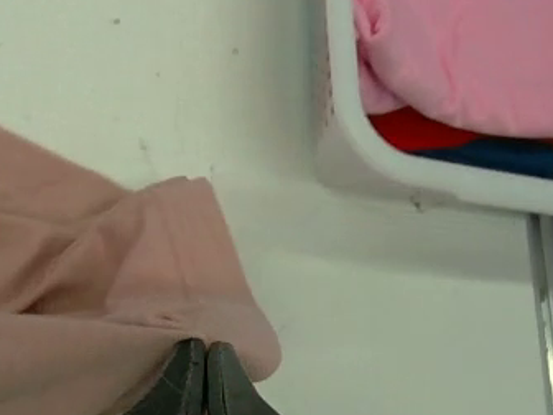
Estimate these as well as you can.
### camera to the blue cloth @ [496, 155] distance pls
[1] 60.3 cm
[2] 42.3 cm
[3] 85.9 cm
2

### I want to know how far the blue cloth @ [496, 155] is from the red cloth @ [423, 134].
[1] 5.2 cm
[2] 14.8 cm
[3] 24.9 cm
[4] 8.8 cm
1

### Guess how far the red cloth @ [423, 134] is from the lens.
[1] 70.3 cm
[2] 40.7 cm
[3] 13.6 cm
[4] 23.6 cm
2

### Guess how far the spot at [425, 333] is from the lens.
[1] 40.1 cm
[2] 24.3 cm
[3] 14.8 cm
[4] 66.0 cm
1

